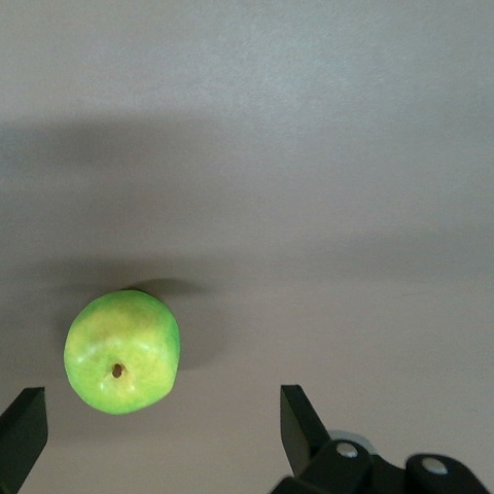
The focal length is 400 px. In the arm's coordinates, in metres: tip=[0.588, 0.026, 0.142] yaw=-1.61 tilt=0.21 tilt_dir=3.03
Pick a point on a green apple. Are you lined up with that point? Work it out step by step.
Green apple: pixel (121, 350)
Where the gripper would land: (176, 267)
Error right in the image ≈ -0.032 m
Error up in the image ≈ -0.030 m
Image right, in the arm's axes = (cos(yaw), sin(yaw)) = (cos(-1.61), sin(-1.61)) = (-0.039, -0.999)
Image up, in the arm's axes = (-sin(yaw), cos(yaw)) = (0.999, -0.039)
Move = error right × image right + error up × image up = -0.032 × (-0.039, -0.999) + (-0.030) × (0.999, -0.039) = (-0.029, 0.033) m
New position = tip + move = (0.588, 0.026) + (-0.029, 0.033) = (0.559, 0.059) m
Length of the move = √((-0.029)² + 0.033²) = 0.044 m
Lined up (within 0.02 m)? 0.044 ≥ 0.02, so no
